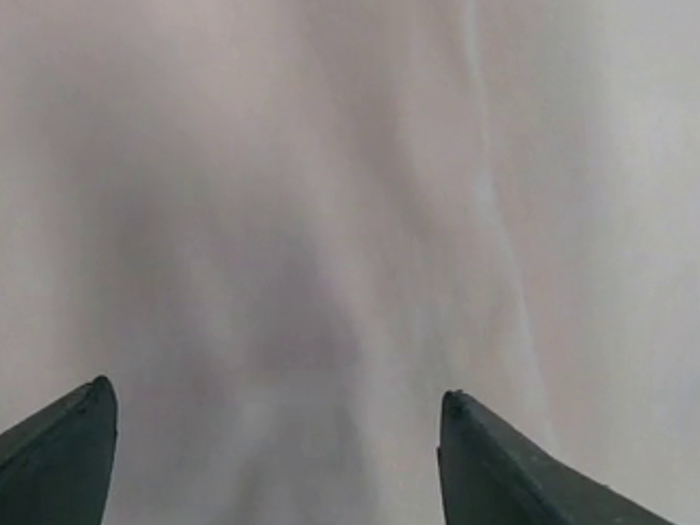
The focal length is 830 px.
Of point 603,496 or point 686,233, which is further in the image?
point 686,233

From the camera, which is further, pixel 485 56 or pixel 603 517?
pixel 485 56

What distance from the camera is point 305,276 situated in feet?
0.635

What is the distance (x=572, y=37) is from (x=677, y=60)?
0.029 metres

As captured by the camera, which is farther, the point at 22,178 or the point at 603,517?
the point at 22,178

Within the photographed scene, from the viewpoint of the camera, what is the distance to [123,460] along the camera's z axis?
7.67 inches

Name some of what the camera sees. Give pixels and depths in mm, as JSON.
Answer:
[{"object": "cloth", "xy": [333, 219], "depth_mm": 191}]

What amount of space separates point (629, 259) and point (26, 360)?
0.150 metres

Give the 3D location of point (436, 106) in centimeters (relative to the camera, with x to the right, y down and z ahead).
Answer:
(1.9, -3.5, 19.0)

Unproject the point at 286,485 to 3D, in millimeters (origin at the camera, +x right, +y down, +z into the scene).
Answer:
(-16, 57, 207)

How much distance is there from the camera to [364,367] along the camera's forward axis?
204 mm

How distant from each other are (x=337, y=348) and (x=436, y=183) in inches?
1.80

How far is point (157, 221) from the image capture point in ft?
0.593

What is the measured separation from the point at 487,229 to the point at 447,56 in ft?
0.139

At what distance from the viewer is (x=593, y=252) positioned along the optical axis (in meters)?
0.213

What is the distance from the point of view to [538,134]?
0.199 metres

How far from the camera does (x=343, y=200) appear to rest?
0.625 feet

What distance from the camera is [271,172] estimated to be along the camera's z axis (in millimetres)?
184
